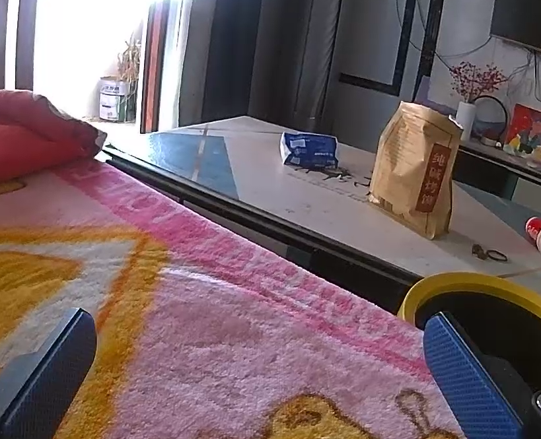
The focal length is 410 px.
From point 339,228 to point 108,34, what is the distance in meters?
2.38

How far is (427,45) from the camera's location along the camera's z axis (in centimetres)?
211.7

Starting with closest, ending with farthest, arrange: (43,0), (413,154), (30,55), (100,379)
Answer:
(100,379) → (413,154) → (30,55) → (43,0)

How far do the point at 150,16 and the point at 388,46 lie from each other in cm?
140.5

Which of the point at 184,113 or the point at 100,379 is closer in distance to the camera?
the point at 100,379

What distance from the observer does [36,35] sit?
1359mm

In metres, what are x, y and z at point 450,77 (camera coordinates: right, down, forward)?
(1.030, -0.799, 2.054)

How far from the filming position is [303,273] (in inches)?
14.87

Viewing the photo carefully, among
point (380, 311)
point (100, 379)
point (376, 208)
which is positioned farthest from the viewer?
point (376, 208)

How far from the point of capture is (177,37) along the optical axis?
5.781 feet

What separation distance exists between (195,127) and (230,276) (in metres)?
1.06

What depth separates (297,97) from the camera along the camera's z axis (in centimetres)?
227.1

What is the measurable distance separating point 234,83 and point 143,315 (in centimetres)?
194.3

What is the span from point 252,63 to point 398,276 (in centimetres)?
175.2

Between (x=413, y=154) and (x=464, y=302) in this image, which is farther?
(x=413, y=154)

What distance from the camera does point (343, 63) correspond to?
2432 mm

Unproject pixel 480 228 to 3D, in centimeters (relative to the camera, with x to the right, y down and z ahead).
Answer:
(51.5, 2.5, 90.2)

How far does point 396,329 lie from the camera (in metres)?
0.32

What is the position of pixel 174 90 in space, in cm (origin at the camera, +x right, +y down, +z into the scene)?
(-46.2, -62.4, 185.7)

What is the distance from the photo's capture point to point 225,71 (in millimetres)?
1965

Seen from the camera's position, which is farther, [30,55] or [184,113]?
[184,113]

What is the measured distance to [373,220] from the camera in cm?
84.6

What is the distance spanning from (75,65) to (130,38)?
0.48 metres
